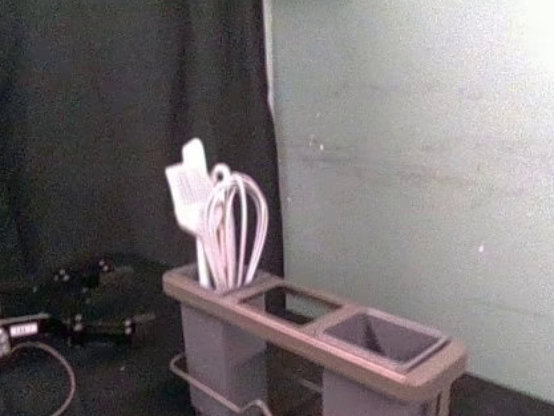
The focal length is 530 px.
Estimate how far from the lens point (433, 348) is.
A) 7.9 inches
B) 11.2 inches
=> B
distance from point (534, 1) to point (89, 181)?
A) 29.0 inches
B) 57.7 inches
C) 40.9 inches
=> A
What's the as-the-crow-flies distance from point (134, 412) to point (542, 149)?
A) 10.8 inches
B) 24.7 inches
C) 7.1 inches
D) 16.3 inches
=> B
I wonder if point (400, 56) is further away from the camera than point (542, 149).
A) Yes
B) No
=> A
